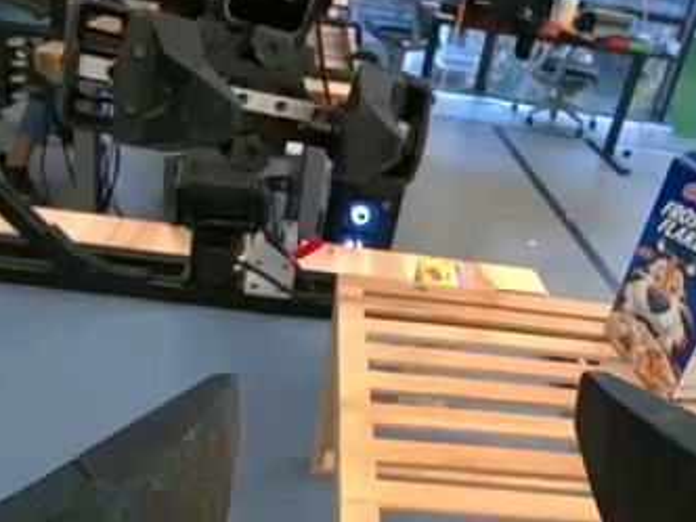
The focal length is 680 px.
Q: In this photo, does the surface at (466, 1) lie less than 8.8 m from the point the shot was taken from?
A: Yes
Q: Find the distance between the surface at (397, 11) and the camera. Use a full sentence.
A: The estimated depth of the surface at (397, 11) from the camera is 4.36 m.
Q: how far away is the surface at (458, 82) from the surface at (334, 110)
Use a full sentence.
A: The direct distance between the surface at (334, 110) and the surface at (458, 82) works out to 4.77 m.
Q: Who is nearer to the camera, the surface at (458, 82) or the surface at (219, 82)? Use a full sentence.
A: Depth-wise, of the surface at (458, 82) and the surface at (219, 82), the nearer is the surface at (219, 82).
